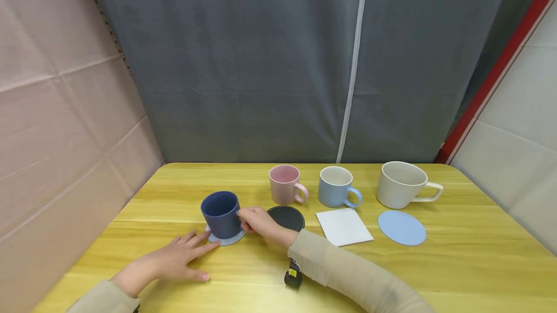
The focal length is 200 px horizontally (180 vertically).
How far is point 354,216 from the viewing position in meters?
0.502

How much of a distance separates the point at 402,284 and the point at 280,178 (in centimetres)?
31.6

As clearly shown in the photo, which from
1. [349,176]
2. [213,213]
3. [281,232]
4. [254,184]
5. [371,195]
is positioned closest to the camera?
[281,232]

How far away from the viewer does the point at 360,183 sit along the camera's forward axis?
1.998 ft

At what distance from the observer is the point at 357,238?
451mm

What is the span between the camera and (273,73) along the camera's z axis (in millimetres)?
548

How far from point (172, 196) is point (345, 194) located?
1.603 ft

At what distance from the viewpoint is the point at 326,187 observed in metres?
0.510

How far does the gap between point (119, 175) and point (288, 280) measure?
0.525 m

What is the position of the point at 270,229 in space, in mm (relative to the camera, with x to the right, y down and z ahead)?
(-17, 154, 384)

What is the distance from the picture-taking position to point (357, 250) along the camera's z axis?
1.407ft

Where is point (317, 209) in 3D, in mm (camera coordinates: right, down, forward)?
(99, 156, 530)

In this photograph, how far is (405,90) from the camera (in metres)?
0.554

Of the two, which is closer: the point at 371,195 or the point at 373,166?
the point at 371,195

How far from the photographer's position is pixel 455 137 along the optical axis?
0.676 metres

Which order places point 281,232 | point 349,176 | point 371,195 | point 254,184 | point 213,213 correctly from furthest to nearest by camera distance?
1. point 254,184
2. point 371,195
3. point 349,176
4. point 213,213
5. point 281,232

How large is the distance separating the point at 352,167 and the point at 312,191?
0.611 ft

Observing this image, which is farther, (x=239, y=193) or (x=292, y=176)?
(x=239, y=193)

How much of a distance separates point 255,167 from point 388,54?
0.526 metres

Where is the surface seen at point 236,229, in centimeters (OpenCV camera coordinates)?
(-9.9, 18.8, 46.3)

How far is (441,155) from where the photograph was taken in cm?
71.4

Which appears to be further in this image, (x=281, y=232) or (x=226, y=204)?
(x=226, y=204)

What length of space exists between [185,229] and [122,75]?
0.527 meters
